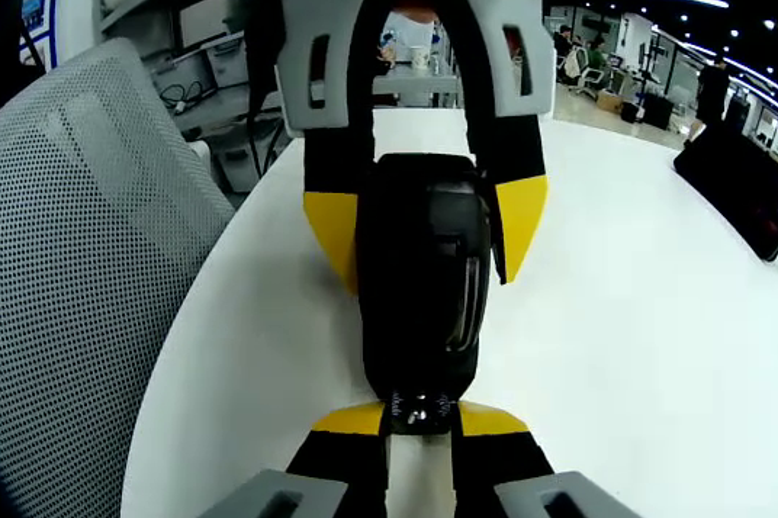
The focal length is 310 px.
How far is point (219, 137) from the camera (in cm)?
116.7
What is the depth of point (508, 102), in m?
0.09
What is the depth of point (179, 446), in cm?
9.8
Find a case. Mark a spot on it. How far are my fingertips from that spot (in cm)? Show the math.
Where the fingertips would meet: pixel (419, 399), depth ≈ 12.5 cm
Case: pixel (427, 267), depth ≈ 9.5 cm
Ahead = object depth - fingertip depth = 9.5 - 12.5 = -3.0 cm
Right of the fingertips ≈ 0.1 cm
Down from the fingertips ≈ -5.9 cm
Distance = √(ahead² + right² + down²) = √((-3.0)² + 0.1² + (-5.9)²) = 6.6 cm
